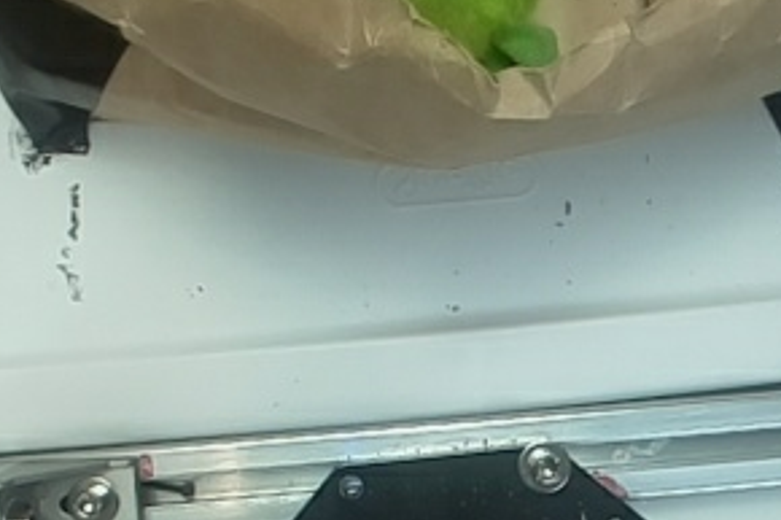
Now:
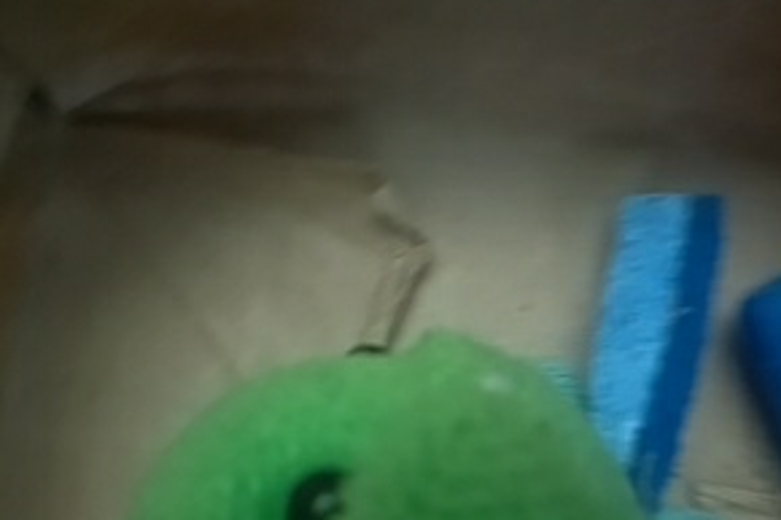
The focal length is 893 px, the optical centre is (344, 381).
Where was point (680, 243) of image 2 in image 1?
out of view
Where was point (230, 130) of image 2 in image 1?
out of view
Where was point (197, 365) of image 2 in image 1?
out of view
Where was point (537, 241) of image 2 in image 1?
out of view
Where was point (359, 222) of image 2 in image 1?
out of view
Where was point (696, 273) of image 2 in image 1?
out of view
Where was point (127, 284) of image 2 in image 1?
out of view
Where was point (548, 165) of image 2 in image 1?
out of view
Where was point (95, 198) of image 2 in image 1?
out of view
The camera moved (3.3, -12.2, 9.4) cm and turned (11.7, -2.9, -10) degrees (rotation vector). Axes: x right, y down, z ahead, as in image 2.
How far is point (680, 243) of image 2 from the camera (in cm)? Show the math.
In image 1: out of view, so can't triangulate
Depth by eye: about 18.9 cm
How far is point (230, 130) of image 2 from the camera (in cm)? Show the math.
In image 1: out of view, so can't triangulate
Depth by eye: about 22.1 cm
